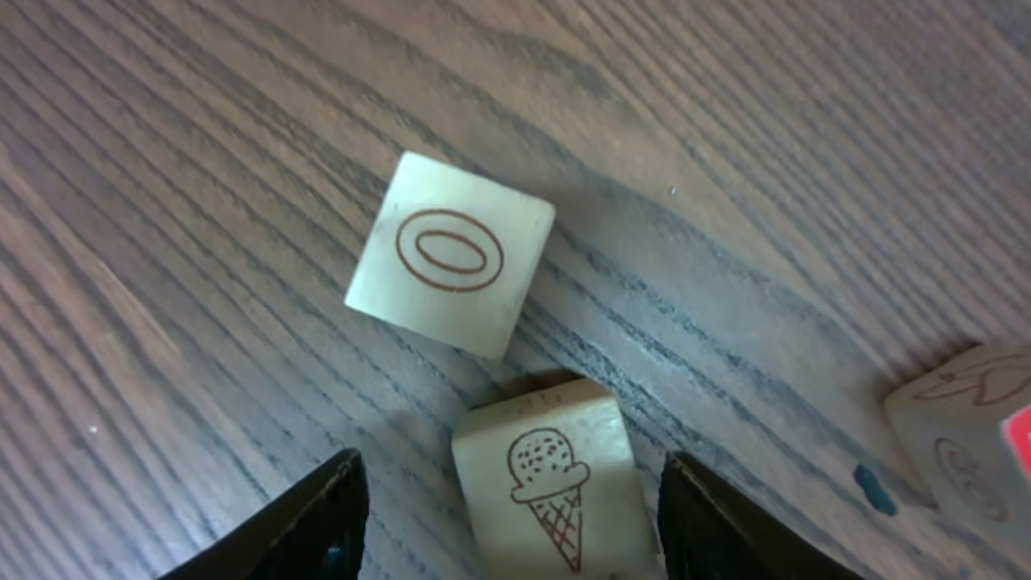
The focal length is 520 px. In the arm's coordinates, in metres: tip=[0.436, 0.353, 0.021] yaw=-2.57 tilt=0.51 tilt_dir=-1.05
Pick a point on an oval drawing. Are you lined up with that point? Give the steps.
Oval drawing: at (451, 253)
Spot straight below the gripper: (510, 479)
Error right in the image ≈ -0.011 m
Error up in the image ≈ 0.040 m
Image right, in the arm's axes = (cos(yaw), sin(yaw)) = (cos(-2.57), sin(-2.57)) = (-0.841, -0.541)
Image up, in the arm's axes = (-sin(yaw), cos(yaw)) = (0.541, -0.841)
Move = error right * image right + error up * image up = -0.011 * (-0.841, -0.541) + 0.040 * (0.541, -0.841) = (0.031, -0.028) m
Goal = tip + move = (0.436, 0.353) + (0.031, -0.028) = (0.467, 0.325) m
Length of the move = sqrt(0.031^2 + (-0.028)^2) = 0.042 m
Lined up (within 0.02 m)? 0.042 >= 0.02, so no
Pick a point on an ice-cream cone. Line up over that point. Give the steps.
Ice-cream cone: at (548, 476)
Spot straight below the gripper: (510, 479)
Error right in the image ≈ 0.007 m
Error up in the image ≈ 0.003 m
Image right, in the arm's axes = (cos(yaw), sin(yaw)) = (cos(-2.57), sin(-2.57)) = (-0.841, -0.541)
Image up, in the arm's axes = (-sin(yaw), cos(yaw)) = (0.541, -0.841)
Move = error right * image right + error up * image up = 0.007 * (-0.841, -0.541) + 0.003 * (0.541, -0.841) = (-0.004, -0.006) m
Goal = tip + move = (0.436, 0.353) + (-0.004, -0.006) = (0.432, 0.347) m
Length of the move = sqrt((-0.004)^2 + (-0.006)^2) = 0.007 m
Lined up already (within 0.02 m)? 0.007 < 0.02, so yes
